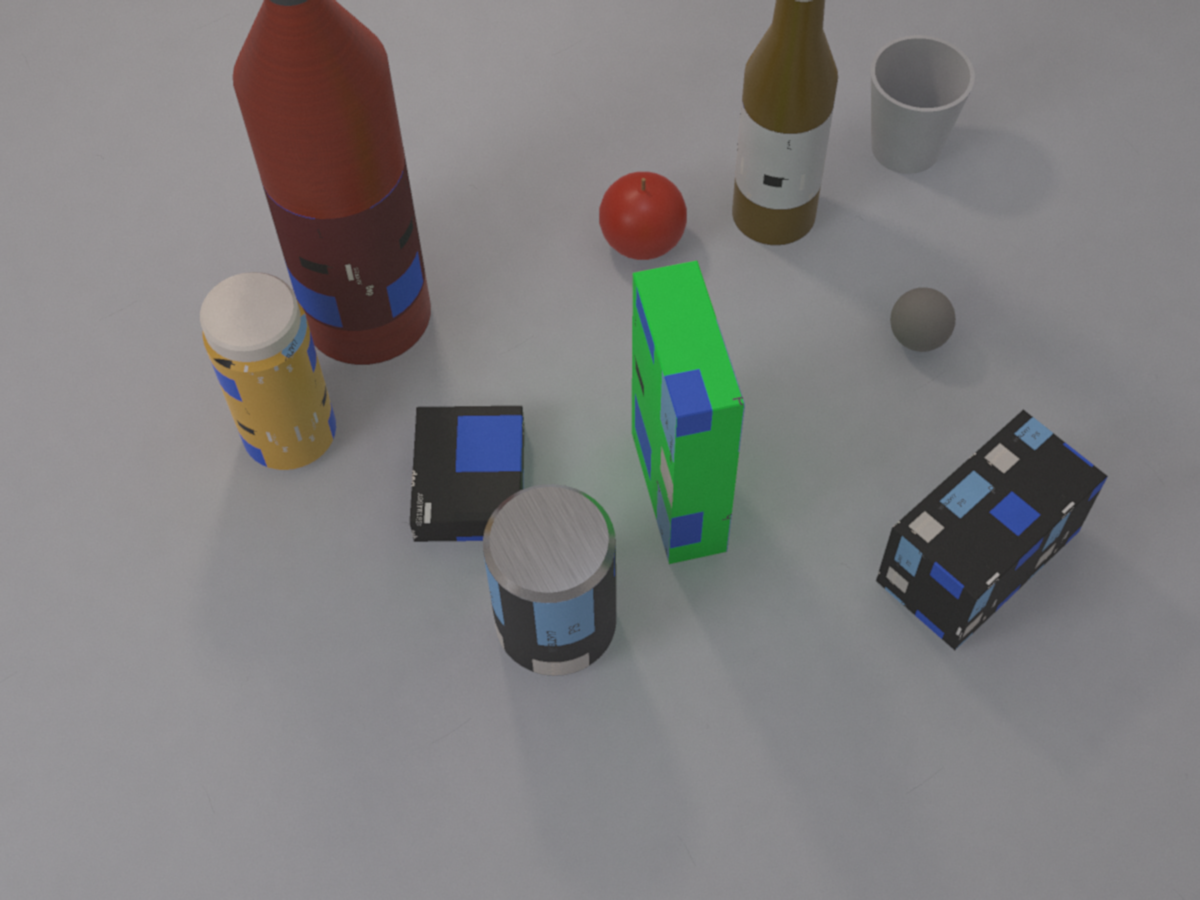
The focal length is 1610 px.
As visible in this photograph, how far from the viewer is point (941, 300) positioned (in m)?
1.053

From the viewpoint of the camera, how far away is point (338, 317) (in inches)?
40.78

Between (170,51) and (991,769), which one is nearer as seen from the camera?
(991,769)

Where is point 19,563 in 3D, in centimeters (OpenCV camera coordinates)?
(-36.5, 7.1, 100.8)

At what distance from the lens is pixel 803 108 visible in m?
1.011

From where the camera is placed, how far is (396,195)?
0.968 m

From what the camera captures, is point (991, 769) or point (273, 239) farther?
point (273, 239)

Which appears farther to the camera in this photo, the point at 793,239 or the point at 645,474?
the point at 793,239

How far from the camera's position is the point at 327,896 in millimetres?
899

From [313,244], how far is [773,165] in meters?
0.307

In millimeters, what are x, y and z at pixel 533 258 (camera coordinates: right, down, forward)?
(-47, -134, 1126)

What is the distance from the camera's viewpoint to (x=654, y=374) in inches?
35.42

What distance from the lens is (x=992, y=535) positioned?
92.9 centimetres

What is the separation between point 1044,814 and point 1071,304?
365 mm

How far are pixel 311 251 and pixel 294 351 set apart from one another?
2.89 inches

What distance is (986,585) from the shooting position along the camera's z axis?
0.912 metres

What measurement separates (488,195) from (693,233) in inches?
5.94
